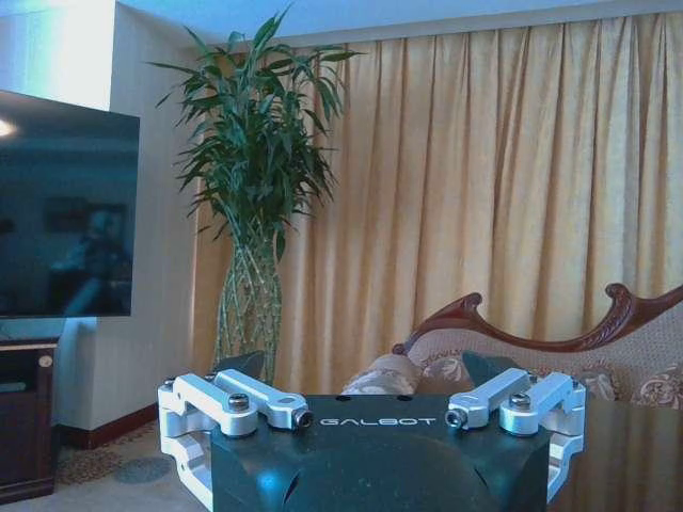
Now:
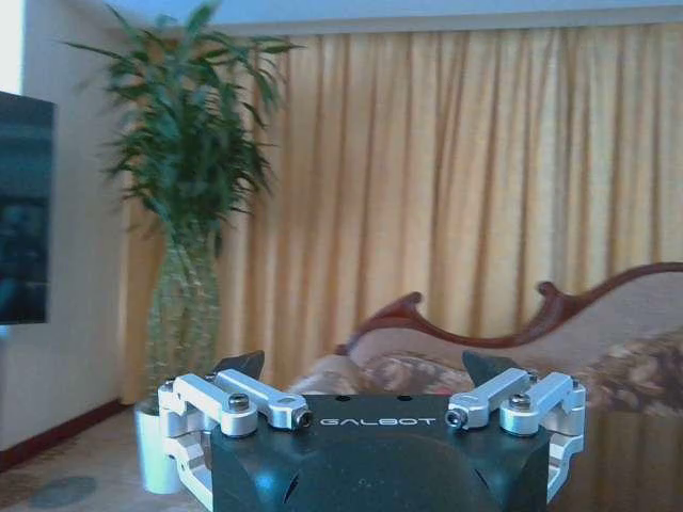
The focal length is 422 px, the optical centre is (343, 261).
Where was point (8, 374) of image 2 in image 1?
[97, 361]
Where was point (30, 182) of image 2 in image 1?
[118, 189]
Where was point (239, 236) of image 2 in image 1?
[300, 237]
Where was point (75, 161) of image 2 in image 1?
[154, 169]
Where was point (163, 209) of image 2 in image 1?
[231, 212]
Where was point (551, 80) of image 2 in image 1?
[622, 72]
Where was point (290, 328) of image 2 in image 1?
[349, 327]
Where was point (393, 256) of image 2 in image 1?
[451, 257]
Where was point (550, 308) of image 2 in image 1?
[620, 312]
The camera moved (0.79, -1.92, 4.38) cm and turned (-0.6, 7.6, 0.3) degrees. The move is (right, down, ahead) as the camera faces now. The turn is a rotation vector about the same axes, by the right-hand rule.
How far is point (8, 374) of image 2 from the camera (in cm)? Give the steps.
In image 1: (97, 361)
Lens distortion: small
Corrected for the turn = (97, 361) rotated by (0.6, -7.6, -0.3) degrees = (17, 367)
Shift in x = 17 − 8 = 9 px, too small to triangulate
Depth ≈ 191.3 cm
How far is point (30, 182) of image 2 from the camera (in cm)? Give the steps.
In image 1: (118, 189)
Lens distortion: small
Corrected for the turn = (118, 189) rotated by (0.6, -7.6, -0.3) degrees = (39, 179)
Shift in x = 39 − 30 = 9 px, too small to triangulate
Depth ≈ 175.1 cm
